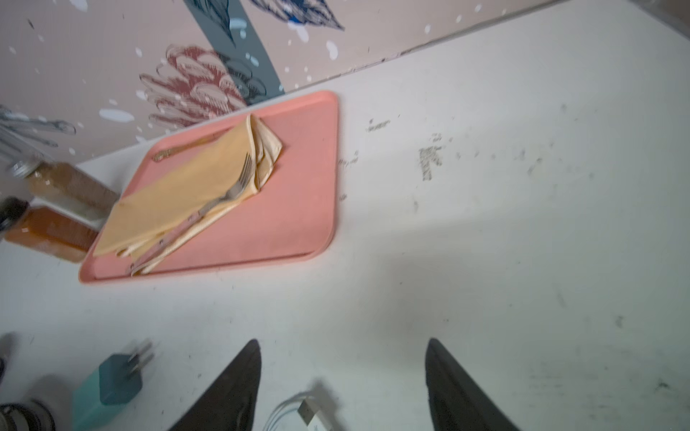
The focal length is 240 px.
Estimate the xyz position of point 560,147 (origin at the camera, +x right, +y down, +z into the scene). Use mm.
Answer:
(215, -60, 238)

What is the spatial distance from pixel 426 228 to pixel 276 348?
0.18 metres

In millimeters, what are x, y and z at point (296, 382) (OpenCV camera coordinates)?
(-39, 133, 203)

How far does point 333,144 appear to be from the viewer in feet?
1.08

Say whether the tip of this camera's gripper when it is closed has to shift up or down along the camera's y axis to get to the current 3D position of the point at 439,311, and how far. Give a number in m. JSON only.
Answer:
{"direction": "down", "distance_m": 0.025}

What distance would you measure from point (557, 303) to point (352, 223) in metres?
0.18

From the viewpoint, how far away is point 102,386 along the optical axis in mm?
223

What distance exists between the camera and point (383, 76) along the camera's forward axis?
1.255 feet

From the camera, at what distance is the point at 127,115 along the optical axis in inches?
20.25

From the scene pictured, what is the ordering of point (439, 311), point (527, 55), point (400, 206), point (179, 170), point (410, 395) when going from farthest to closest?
point (179, 170)
point (527, 55)
point (400, 206)
point (439, 311)
point (410, 395)

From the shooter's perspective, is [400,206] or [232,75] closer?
[400,206]

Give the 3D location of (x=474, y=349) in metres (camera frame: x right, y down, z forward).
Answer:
(0.099, 0.095, 0.180)

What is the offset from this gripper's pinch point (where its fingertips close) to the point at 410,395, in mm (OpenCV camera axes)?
(50, 74, 82)

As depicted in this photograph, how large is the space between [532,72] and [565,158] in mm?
132

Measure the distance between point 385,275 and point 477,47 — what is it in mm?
342

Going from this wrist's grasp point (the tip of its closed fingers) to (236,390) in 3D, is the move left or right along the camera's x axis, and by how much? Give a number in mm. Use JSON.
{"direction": "left", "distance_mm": 33}

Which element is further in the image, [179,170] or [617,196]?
[179,170]

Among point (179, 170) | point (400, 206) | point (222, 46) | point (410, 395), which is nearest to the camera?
point (410, 395)

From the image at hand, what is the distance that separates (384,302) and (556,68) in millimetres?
331

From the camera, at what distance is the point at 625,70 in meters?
0.26

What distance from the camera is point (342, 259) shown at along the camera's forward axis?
246 millimetres

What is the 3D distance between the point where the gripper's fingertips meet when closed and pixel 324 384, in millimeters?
130

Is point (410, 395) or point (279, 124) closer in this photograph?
point (410, 395)

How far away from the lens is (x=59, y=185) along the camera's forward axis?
35.5cm

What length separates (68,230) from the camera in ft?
1.11

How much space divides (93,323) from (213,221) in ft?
0.60

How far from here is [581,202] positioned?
0.21 m
